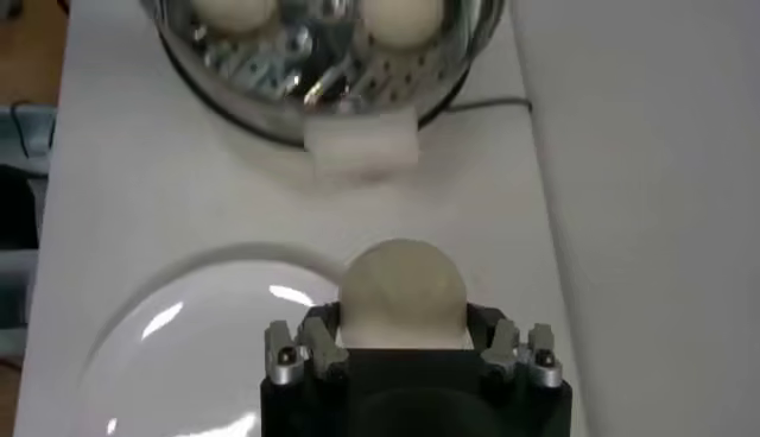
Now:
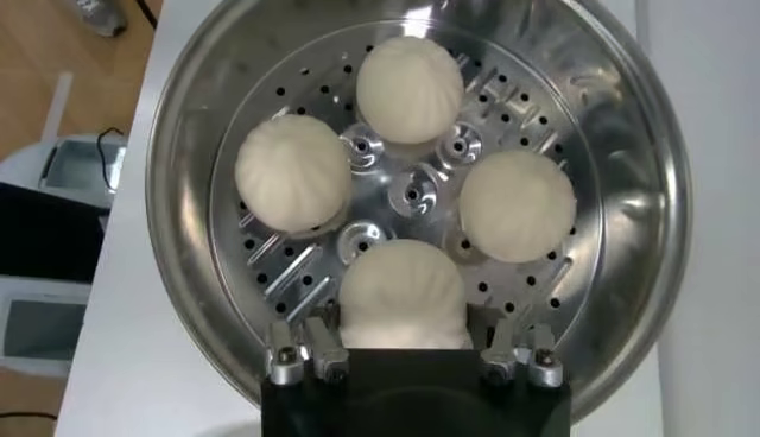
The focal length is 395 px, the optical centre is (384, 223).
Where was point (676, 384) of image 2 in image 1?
[554, 178]
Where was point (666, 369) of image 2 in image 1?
[547, 172]
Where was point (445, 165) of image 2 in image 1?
out of view
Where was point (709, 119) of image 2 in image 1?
out of view
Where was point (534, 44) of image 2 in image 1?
out of view
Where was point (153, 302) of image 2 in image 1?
[115, 165]
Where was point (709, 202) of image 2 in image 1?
[557, 39]
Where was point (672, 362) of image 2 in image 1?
[550, 165]
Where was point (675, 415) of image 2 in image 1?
[556, 201]
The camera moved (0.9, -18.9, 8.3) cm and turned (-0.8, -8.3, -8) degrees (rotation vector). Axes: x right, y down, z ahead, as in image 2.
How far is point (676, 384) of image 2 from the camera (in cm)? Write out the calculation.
Same point in image 1: (554, 178)
Lens distortion: small
With the camera's turn undone = (554, 178) rotated by (0.8, 8.3, 8) degrees = (633, 199)
Shift in y = 199 - 384 = -185 px
Pixels from centre = 199 - 223 = -24 px
Depth = (focal length × move down - pixels from centre × move ahead) / shift = (395 × (-18.9) - (-24) × 8.3) / (-185) = (-7465.5 - (-199.2)) / (-185) = -7266.3 / (-185) = 39.3 cm
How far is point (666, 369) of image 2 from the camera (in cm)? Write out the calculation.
Same point in image 1: (547, 172)
Lens distortion: small
With the camera's turn undone = (547, 172) rotated by (0.8, 8.3, 8) degrees = (625, 191)
Shift in y = 191 - 369 = -178 px
Pixels from centre = 191 - 223 = -32 px
Depth = (focal length × move down - pixels from centre × move ahead) / shift = (395 × (-18.9) - (-32) × 8.3) / (-178) = (-7465.5 - (-265.6)) / (-178) = -7199.9 / (-178) = 40.4 cm
